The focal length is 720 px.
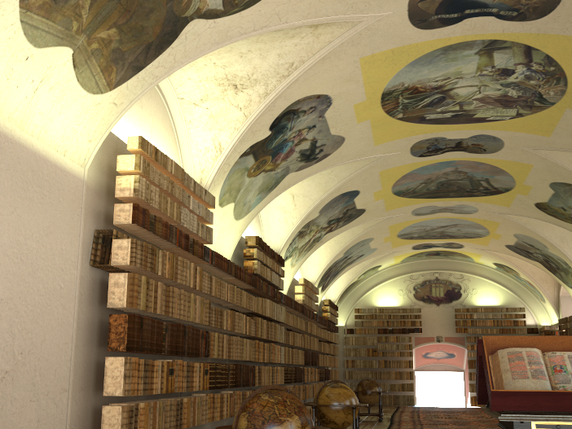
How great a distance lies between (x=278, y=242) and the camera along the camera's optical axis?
21.5 metres

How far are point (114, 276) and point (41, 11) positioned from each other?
12.1 feet

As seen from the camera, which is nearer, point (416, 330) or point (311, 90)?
point (311, 90)

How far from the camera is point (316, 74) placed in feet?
43.3

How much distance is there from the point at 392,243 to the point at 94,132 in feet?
79.3

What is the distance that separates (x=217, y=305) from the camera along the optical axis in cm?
1583

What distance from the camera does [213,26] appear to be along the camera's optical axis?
10092 mm

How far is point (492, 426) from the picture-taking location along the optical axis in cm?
2243

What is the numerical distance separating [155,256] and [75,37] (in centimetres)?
353

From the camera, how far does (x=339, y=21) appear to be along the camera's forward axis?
1168cm

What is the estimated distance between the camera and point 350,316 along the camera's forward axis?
38.4 metres

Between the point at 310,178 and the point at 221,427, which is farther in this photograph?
the point at 310,178

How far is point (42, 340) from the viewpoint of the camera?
829 centimetres

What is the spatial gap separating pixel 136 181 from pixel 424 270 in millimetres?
29954

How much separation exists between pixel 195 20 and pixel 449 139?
1062 centimetres

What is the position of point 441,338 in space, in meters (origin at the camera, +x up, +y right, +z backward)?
(-6.34, 7.94, -37.33)

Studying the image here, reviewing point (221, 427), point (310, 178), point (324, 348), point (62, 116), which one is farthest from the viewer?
point (324, 348)

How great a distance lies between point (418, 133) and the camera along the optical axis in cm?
1807

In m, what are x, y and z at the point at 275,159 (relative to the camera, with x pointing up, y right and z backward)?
(1.20, -0.24, -15.88)

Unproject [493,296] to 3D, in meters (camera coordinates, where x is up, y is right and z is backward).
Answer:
(-4.21, 10.61, -37.32)

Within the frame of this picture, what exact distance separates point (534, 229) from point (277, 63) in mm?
17327

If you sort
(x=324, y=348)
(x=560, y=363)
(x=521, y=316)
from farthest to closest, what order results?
(x=521, y=316) > (x=324, y=348) > (x=560, y=363)

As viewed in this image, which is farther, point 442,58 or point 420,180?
point 420,180
